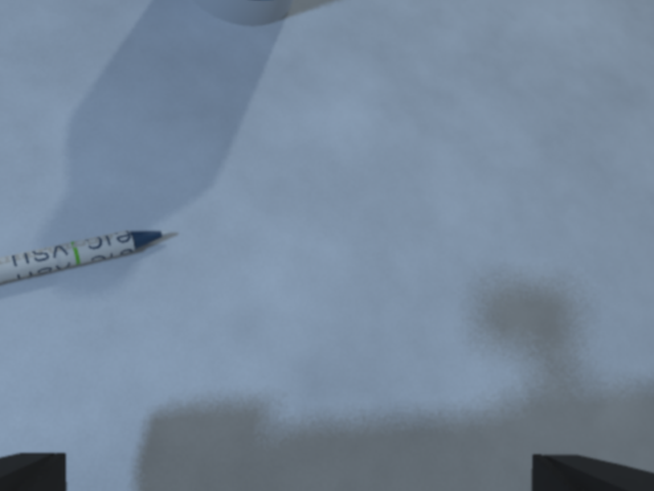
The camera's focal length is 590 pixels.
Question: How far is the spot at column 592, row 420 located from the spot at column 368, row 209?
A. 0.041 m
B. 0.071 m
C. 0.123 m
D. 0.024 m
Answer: C.

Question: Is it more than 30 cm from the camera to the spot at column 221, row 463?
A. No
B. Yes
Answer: A.

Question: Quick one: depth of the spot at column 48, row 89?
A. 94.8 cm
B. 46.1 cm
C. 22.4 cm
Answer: C.

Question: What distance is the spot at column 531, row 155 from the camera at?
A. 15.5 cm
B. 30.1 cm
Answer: B.

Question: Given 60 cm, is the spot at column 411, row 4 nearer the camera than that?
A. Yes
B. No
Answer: A.

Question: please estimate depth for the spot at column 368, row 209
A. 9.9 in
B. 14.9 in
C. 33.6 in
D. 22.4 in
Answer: A.

